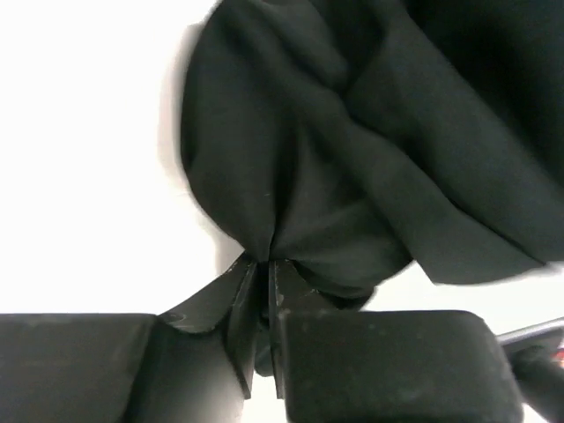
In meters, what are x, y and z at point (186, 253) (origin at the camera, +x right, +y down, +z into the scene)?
(-0.047, 0.022, 0.172)

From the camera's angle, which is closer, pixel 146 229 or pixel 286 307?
pixel 286 307

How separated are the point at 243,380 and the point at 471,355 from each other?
7.0cm

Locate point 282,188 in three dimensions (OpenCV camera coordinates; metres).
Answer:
(0.001, -0.009, 0.139)

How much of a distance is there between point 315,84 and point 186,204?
0.265 feet

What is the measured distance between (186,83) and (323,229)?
0.264ft

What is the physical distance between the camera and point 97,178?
0.142m

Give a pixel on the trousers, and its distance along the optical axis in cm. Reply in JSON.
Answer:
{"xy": [352, 159], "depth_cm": 13.8}

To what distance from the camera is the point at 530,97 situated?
123mm

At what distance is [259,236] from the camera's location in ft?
0.429

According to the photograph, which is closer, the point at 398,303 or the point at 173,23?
the point at 173,23

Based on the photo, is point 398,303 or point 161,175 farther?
point 398,303

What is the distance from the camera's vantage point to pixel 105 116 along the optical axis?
0.443 feet

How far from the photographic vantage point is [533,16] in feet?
0.362

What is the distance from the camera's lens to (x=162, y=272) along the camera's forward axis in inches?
6.70

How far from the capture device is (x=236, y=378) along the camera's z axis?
0.074 meters

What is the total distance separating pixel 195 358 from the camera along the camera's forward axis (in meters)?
0.046

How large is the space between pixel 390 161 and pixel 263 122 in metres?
0.054
